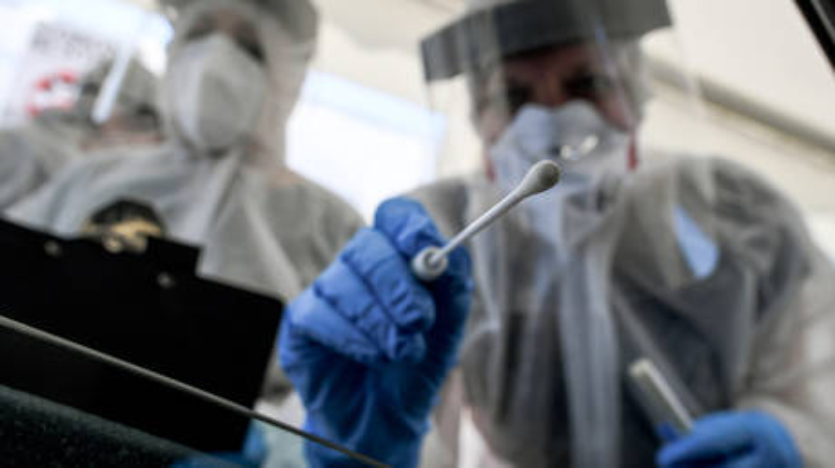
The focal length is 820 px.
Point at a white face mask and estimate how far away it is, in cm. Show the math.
Location: (559, 144)
Edge pixels: (491, 147), (628, 140)
Size in the image = √((628 - 491)² + (147 - 140)²) = 137 px
Actual size ≈ 13.0 cm
Depth = focal length · actual size / size in the image = 820 · 13.0 / 137 = 77.8 cm
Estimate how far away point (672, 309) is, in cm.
89.3
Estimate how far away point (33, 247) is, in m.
0.643
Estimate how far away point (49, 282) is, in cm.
63.8
